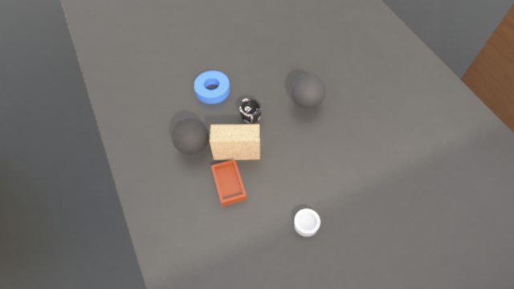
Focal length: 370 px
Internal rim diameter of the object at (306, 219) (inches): 1.2 in
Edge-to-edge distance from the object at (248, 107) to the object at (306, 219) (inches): 7.9 in
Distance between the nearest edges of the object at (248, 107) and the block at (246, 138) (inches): 1.7 in
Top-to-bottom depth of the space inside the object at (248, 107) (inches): 1.0 in
